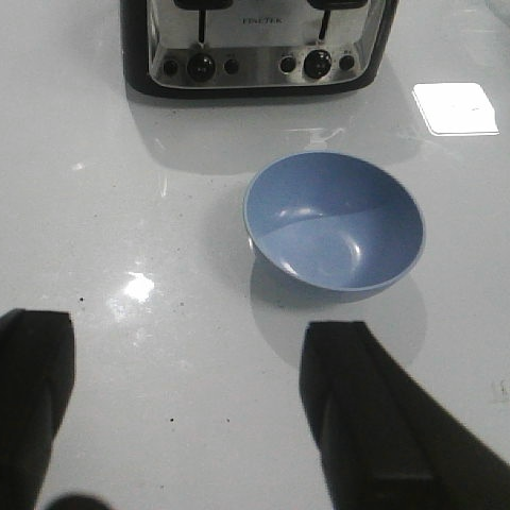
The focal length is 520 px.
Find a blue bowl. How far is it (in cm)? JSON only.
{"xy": [328, 217], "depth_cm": 45.2}
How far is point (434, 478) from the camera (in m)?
0.069
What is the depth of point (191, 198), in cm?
47.4
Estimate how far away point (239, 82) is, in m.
0.522
